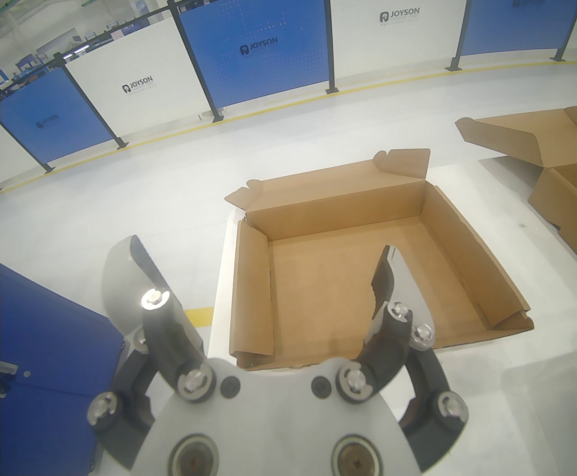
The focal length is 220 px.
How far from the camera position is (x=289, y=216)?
0.384m

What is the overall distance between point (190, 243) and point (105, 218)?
1.063 meters

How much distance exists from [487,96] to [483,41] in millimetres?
870

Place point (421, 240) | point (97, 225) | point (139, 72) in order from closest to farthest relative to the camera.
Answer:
point (421, 240)
point (97, 225)
point (139, 72)

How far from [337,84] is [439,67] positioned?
3.865 ft

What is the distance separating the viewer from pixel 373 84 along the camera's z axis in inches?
95.48

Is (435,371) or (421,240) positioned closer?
(435,371)

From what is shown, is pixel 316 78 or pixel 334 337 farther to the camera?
pixel 316 78

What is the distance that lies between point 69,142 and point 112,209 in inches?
68.44

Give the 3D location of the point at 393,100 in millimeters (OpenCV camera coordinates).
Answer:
(1149, -1379, 2092)

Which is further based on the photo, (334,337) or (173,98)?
(173,98)

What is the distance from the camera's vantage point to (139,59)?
209.9 cm

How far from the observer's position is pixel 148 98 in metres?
2.420

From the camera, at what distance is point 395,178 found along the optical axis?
0.396 meters

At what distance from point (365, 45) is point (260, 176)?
1.886 m

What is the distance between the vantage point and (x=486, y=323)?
25.2cm

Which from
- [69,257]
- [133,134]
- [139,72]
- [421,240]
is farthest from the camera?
[133,134]

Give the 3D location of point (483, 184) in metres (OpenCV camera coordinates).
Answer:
(0.397, -0.105, 0.397)

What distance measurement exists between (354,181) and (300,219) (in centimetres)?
15.9

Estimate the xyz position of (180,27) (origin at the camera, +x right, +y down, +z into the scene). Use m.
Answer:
(-0.956, -2.033, 1.935)

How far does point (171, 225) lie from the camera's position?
1.654 m

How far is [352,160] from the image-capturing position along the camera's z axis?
5.451 ft

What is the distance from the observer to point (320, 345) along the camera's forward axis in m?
0.283
